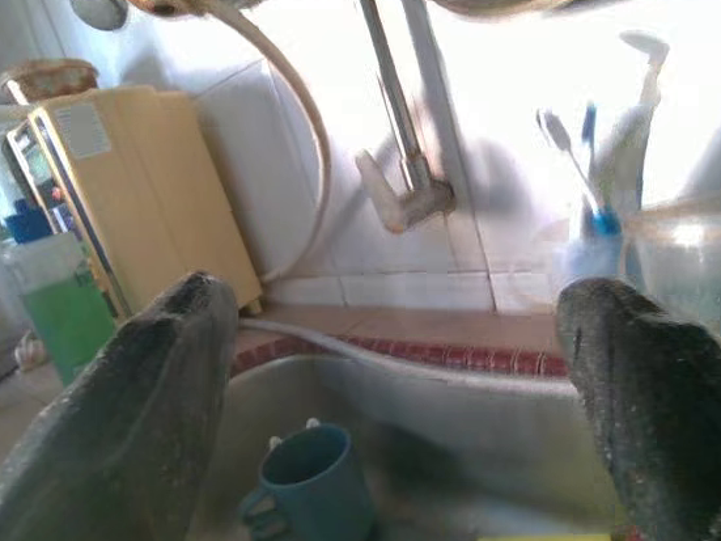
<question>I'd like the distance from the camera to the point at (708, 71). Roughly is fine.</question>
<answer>Depth: 30 cm.</answer>
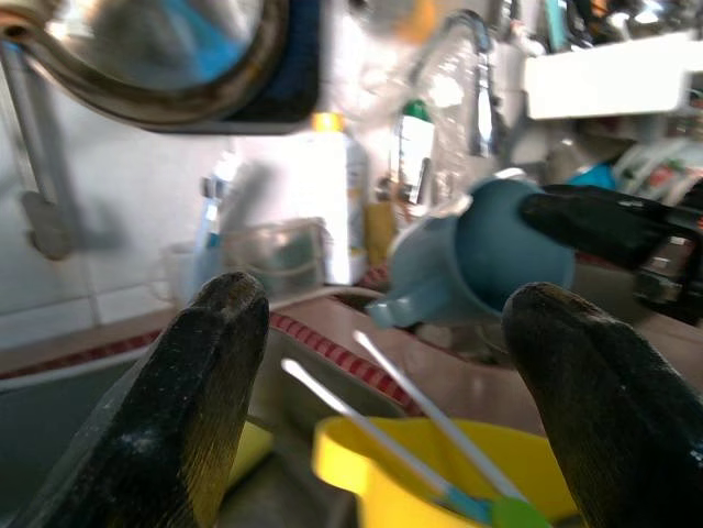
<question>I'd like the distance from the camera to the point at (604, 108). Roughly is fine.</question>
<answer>Depth: 67 cm.</answer>
